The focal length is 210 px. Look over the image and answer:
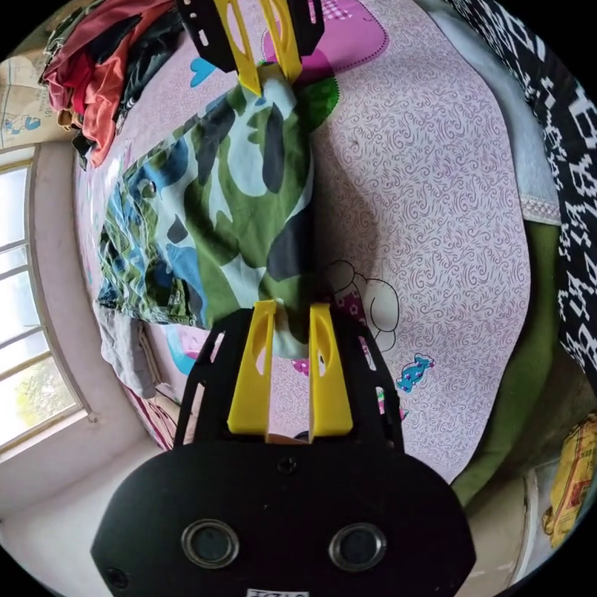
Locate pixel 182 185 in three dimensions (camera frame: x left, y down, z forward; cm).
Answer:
(14.4, -14.6, 21.5)

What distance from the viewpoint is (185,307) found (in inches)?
10.78

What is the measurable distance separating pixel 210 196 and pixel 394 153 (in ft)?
0.616

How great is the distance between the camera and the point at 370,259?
167mm

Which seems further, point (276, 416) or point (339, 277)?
point (276, 416)

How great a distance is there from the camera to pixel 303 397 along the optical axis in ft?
0.864

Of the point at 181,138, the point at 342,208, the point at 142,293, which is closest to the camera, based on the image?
the point at 342,208

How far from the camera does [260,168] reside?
0.539 feet

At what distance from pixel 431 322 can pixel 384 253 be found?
71 millimetres

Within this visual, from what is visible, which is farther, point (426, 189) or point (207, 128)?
point (207, 128)

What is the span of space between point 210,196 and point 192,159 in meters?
0.067

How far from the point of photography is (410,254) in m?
0.150

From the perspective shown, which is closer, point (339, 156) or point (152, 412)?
point (339, 156)

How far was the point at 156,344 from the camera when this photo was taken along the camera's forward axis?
493 mm

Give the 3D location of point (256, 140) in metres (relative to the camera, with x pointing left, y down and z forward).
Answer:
(0.035, -0.145, 0.158)

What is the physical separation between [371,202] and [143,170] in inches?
12.86

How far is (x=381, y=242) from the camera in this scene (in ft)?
0.520

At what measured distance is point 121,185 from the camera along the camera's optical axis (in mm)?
274

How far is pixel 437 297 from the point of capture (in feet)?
0.486

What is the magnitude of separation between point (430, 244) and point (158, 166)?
33.5 centimetres

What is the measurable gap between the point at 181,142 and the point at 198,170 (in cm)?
6.6

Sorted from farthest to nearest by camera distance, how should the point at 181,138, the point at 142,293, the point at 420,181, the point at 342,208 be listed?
the point at 142,293
the point at 181,138
the point at 342,208
the point at 420,181

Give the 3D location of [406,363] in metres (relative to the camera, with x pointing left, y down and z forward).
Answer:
(-0.105, 0.061, 0.182)
